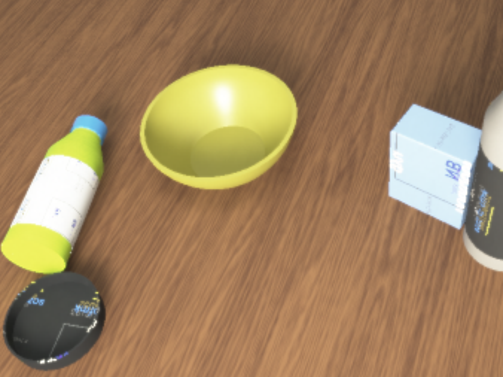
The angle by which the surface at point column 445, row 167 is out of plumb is 0°.
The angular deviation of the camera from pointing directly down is 39°.
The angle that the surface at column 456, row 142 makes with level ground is 0°.
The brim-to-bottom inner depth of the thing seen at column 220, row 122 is 45 mm.
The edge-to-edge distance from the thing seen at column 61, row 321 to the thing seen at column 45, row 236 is 5 mm.
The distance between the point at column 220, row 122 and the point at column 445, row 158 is 222 mm.
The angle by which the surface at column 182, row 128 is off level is 50°.
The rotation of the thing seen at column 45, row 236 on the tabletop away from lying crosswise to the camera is 80°.
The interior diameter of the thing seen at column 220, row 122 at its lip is 124 mm.
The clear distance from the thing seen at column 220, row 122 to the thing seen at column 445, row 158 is 80 mm.
